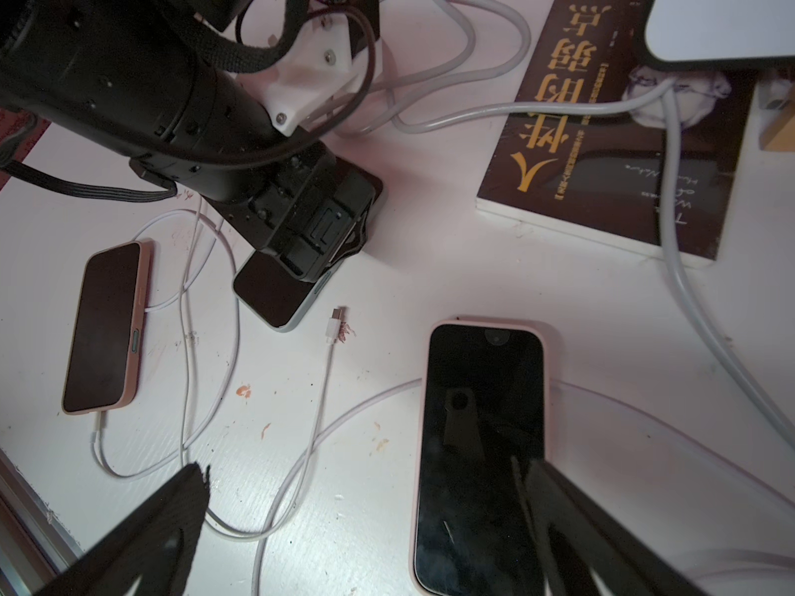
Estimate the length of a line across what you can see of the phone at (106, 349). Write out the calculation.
Real size: about 14.8 cm
Opposite edges: (96, 411), (124, 244)
Apparent size = sqrt((124 - 96)^2 + (411 - 244)^2) = 169 px
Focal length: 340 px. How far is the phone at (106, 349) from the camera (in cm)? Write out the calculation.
Distance = focal length * real size / apparent size = 340 * 14.8 / 169 = 29.8 cm
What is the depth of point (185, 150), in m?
0.14
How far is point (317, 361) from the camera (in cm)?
25.9
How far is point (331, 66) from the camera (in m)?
0.18
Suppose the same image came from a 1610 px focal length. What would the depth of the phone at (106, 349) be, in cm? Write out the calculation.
Distance = focal length * real size / apparent size = 1610 * 14.8 / 169 = 141.0 cm
